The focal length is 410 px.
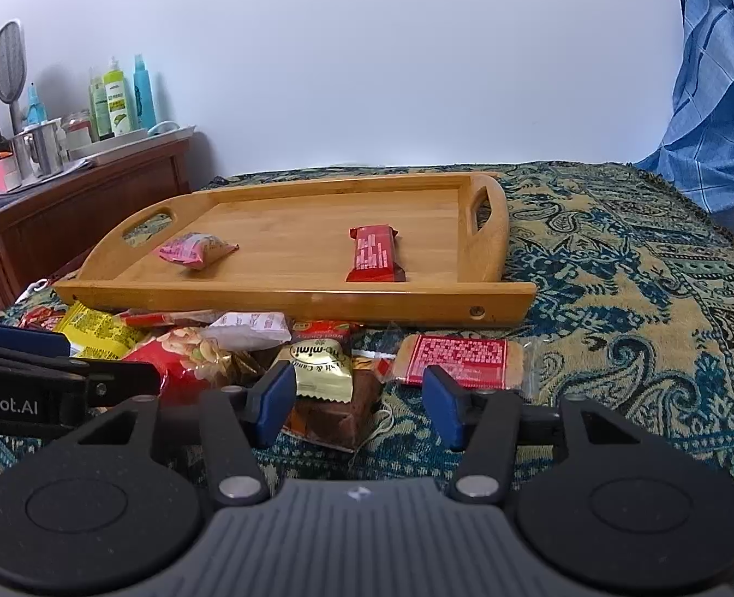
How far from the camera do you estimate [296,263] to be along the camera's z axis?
301 mm

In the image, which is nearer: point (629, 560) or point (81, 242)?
point (629, 560)

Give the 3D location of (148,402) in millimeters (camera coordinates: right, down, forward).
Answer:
(-49, 24, 81)

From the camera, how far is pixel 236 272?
30.2 centimetres

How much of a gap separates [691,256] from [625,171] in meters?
0.340

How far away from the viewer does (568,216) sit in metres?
0.349

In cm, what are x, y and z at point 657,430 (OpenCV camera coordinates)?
(13.3, 6.2, 14.4)

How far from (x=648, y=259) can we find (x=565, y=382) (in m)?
0.167

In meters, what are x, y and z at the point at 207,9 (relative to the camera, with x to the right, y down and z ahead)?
(-0.334, -0.595, 0.641)

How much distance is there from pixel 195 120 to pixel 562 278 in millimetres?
824

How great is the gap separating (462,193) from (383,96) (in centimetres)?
39.5

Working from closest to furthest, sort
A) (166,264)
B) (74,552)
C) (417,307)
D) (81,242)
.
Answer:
(74,552) → (417,307) → (166,264) → (81,242)

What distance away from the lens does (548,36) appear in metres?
0.553

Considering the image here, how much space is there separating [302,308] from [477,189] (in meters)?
0.206

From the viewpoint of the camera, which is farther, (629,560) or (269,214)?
(269,214)

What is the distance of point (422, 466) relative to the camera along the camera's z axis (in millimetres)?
160

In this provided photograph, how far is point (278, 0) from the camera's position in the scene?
61.4 cm

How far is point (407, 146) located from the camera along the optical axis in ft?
2.348

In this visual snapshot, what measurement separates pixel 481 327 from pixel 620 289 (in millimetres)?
108

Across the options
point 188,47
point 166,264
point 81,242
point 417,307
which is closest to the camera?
point 417,307

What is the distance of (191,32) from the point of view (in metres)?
0.673

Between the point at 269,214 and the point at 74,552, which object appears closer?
the point at 74,552

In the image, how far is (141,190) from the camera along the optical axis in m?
0.629
